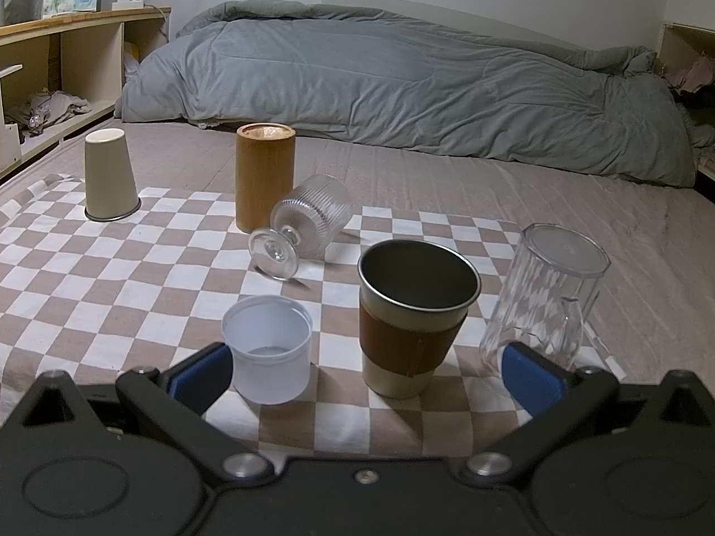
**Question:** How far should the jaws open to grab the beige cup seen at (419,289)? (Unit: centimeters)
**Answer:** 7.0 cm wide.

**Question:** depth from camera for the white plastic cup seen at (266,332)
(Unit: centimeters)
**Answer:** Somewhere near 31.2 cm.

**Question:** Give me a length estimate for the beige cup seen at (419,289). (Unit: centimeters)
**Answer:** Maybe 11.4 cm.

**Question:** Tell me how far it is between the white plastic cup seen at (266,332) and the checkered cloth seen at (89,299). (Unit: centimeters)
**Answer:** roughly 19.8 cm

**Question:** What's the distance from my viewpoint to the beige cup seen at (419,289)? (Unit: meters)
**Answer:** 0.314 m or so.

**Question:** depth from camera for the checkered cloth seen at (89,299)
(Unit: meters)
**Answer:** It's about 0.340 m away.

